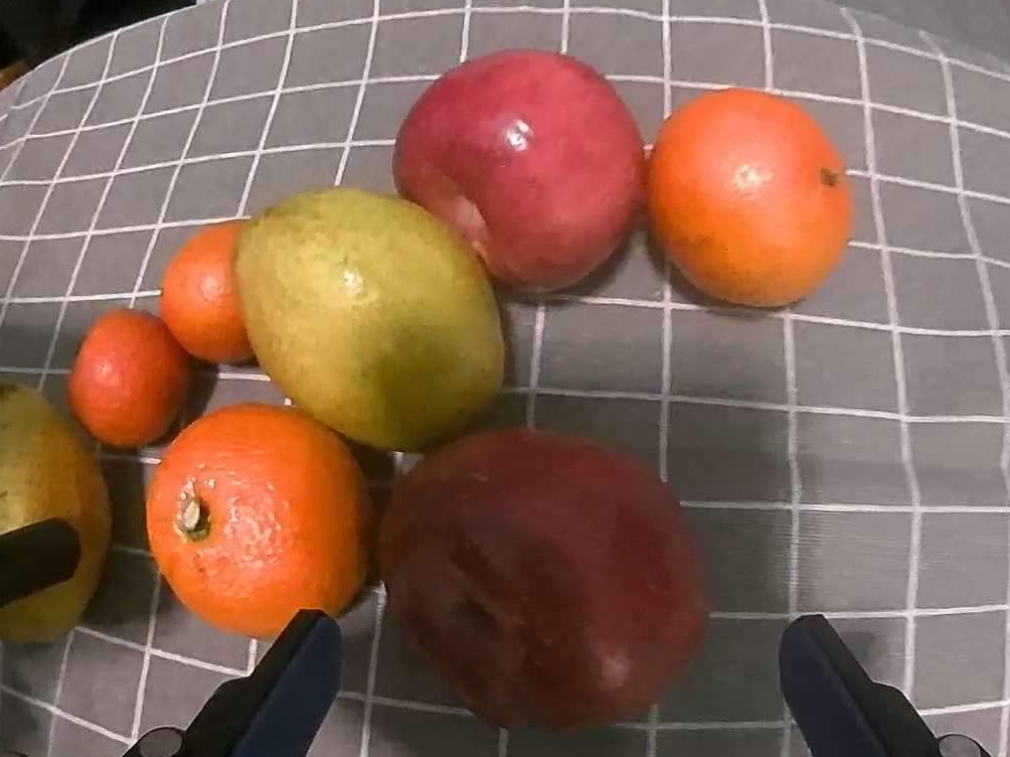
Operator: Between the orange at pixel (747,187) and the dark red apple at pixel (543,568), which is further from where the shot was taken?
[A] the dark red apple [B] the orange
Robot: [B] the orange
